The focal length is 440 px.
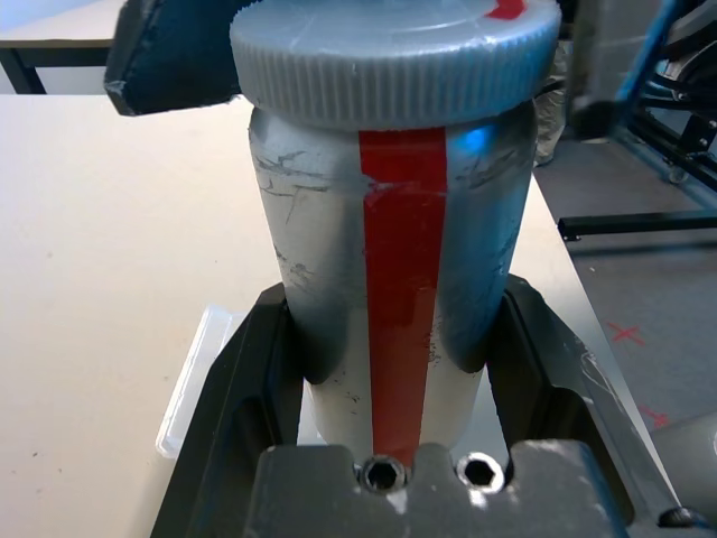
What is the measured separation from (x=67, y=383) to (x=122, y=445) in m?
0.058

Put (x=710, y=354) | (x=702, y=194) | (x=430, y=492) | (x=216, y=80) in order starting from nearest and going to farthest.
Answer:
(x=430, y=492) → (x=216, y=80) → (x=710, y=354) → (x=702, y=194)

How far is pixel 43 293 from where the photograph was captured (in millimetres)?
307

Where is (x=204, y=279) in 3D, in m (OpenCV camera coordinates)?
(-0.111, 0.006, 0.321)

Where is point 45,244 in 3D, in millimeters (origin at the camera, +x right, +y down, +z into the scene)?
(-250, -21, 352)

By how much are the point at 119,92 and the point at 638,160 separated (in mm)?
2270

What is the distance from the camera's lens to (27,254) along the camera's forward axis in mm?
340

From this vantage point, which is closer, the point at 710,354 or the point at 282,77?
the point at 282,77

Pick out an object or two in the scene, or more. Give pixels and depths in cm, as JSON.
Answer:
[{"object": "bottle", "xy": [392, 246], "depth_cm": 8.1}, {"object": "cap", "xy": [397, 67], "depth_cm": 6.1}]

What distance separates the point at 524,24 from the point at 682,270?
1.630 m

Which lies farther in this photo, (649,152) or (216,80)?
(649,152)

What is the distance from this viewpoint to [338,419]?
0.411 ft

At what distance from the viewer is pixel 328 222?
8.0 centimetres

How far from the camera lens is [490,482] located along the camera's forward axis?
6.6cm

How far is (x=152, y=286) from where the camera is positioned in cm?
31.5

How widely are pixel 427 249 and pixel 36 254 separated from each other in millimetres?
368

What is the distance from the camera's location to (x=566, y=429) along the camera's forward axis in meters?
0.086

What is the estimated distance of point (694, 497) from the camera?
337 millimetres
